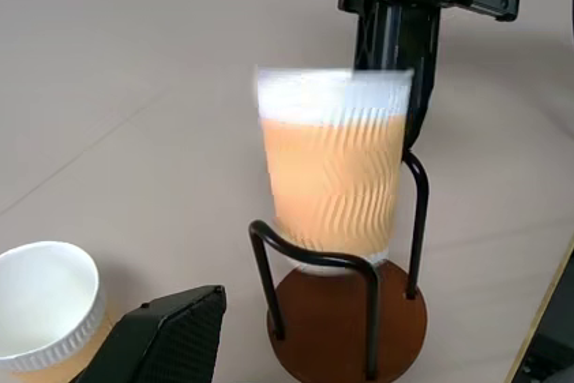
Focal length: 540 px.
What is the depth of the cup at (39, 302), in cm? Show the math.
True size ≈ 7.4 cm
Edges: (3, 369), (71, 244)
Apparent size = √((71 − 3)² + (369 − 244)²) = 142 px
Depth = focal length × true size / apparent size = 540 × 7.4 / 142 = 28.1 cm
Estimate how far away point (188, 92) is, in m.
0.519
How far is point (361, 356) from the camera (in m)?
0.338
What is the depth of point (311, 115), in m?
0.226
